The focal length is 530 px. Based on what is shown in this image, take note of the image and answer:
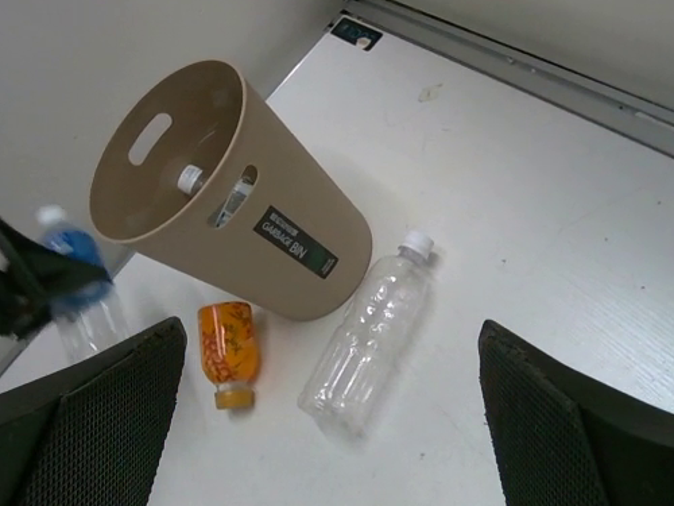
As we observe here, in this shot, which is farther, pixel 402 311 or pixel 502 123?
pixel 502 123

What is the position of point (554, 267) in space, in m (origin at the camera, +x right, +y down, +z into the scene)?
(0.204, 0.014, 0.487)

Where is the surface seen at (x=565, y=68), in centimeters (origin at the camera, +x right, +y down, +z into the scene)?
(25.5, -20.6, 58.5)

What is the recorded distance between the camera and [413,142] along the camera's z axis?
2.137 ft

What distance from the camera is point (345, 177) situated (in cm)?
69.0

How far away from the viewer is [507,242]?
525mm

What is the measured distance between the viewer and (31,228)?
33.22 inches

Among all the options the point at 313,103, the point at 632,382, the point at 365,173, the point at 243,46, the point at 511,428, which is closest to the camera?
the point at 511,428

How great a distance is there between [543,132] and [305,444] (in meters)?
0.416

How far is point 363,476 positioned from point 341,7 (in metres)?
0.720

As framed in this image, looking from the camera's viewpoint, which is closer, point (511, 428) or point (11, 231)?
point (511, 428)

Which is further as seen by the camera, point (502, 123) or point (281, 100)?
point (281, 100)

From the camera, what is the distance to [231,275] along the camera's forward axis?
1.631 ft

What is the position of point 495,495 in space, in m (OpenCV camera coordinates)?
(0.133, 0.204, 0.430)

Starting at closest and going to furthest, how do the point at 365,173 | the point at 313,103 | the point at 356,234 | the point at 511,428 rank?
the point at 511,428 < the point at 356,234 < the point at 365,173 < the point at 313,103

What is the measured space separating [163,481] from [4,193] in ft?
1.600

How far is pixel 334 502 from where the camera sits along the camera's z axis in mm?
504

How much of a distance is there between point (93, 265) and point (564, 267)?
1.575 feet

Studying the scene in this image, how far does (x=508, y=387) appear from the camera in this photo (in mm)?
117

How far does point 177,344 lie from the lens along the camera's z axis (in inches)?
5.66

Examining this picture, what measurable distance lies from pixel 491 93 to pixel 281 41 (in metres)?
0.424

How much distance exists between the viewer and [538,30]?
57.5 cm
